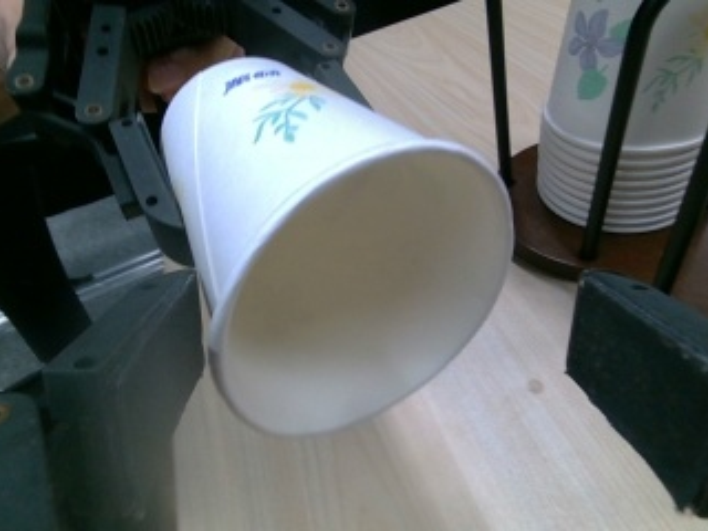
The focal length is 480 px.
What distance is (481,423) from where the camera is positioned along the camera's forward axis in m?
0.186

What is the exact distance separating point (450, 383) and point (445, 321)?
0.100 metres

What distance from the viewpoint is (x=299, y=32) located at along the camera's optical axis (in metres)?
0.155

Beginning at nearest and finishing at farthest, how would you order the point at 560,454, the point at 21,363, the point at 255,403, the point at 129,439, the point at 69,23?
the point at 129,439, the point at 255,403, the point at 69,23, the point at 560,454, the point at 21,363

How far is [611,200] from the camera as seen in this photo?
0.694 feet

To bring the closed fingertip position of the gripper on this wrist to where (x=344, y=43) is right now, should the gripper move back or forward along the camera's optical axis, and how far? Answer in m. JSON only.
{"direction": "forward", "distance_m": 0.055}

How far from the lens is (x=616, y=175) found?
0.202 m

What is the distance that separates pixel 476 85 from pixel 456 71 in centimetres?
3.0

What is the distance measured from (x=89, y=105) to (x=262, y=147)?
7.7 cm

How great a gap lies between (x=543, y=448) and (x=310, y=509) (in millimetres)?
88

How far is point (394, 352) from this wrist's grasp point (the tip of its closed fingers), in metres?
0.014

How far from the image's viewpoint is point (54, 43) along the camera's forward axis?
139mm

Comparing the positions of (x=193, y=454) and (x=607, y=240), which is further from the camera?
(x=607, y=240)

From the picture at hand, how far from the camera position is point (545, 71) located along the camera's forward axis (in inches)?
14.31

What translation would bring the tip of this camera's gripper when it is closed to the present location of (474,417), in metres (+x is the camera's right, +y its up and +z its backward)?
(0.041, -0.053, -0.076)

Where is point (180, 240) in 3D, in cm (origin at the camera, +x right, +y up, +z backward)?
(-4.4, 0.6, -12.0)

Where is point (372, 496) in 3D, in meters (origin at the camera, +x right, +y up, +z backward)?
(0.007, -0.084, -0.175)

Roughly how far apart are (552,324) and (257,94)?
0.537 feet

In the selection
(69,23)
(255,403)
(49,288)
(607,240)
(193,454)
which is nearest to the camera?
(255,403)

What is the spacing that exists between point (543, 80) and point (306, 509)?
1.078 feet

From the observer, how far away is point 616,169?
0.594ft

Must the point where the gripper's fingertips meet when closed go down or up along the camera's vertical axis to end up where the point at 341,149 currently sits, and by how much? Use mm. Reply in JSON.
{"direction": "up", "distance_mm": 24}

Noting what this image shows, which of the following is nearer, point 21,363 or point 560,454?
point 560,454

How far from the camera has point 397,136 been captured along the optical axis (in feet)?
0.251

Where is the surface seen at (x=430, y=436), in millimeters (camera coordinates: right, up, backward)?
(29, -66, -186)

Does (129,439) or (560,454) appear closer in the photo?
(129,439)

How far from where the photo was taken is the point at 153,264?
1388mm
